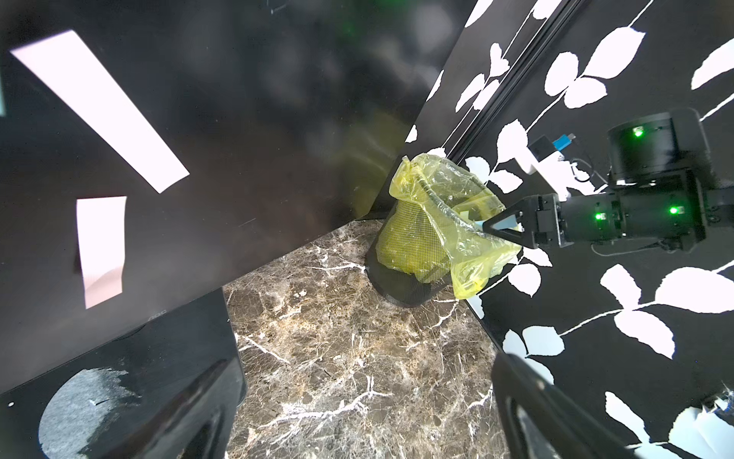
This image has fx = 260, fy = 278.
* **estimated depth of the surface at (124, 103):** 5 inches
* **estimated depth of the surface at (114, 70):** 4 inches
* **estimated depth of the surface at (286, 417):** 15 inches
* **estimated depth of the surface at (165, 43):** 5 inches
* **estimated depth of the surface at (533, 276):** 26 inches
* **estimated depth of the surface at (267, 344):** 17 inches
